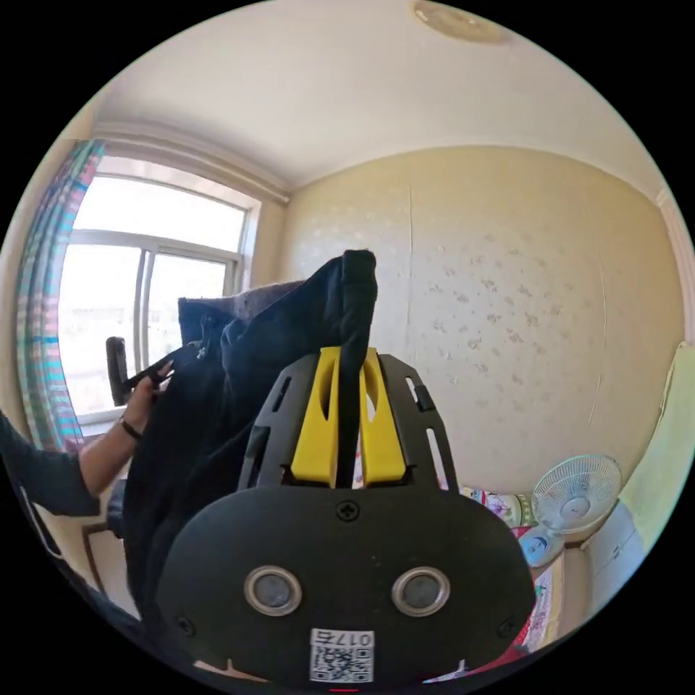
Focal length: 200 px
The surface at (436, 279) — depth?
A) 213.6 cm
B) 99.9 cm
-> B
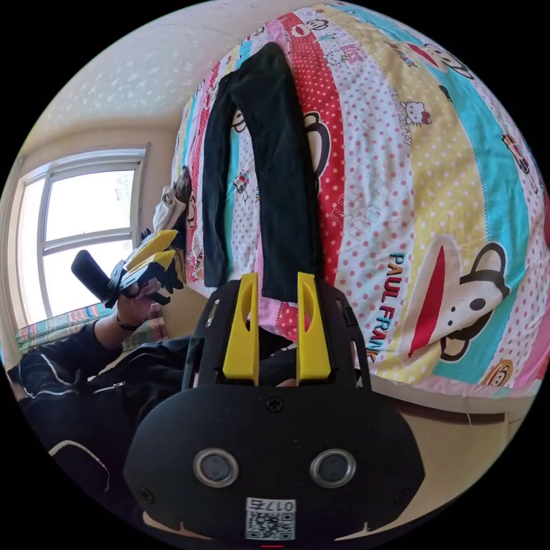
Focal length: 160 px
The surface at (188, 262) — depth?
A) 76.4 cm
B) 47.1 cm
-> A
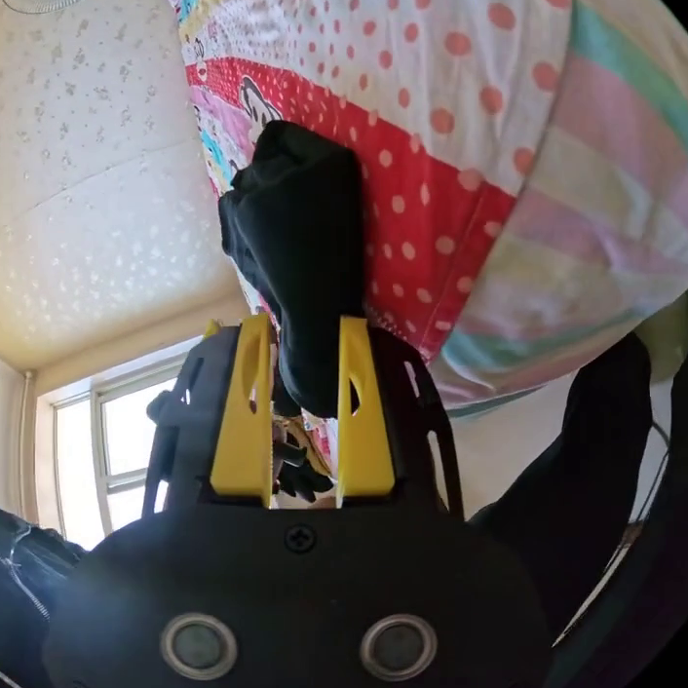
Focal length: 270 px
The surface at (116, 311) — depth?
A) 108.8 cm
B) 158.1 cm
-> B
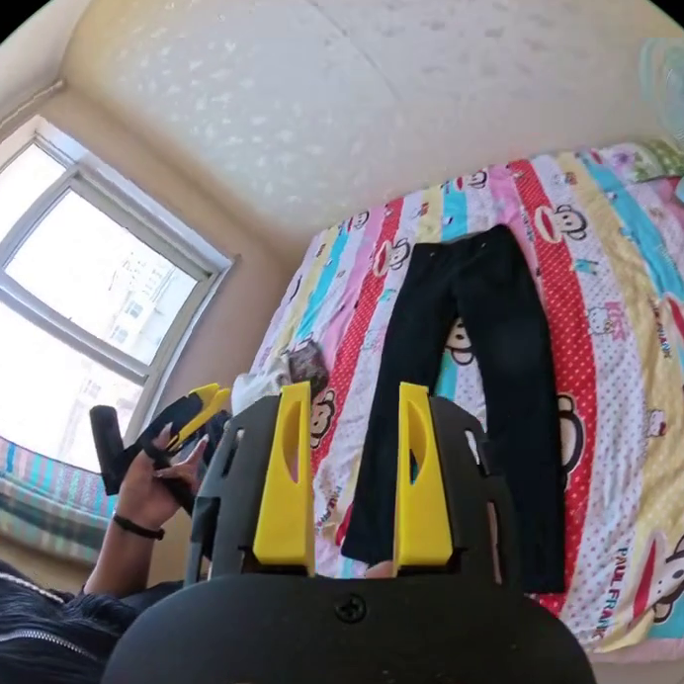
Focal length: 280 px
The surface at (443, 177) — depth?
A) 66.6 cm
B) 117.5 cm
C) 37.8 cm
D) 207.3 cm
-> B
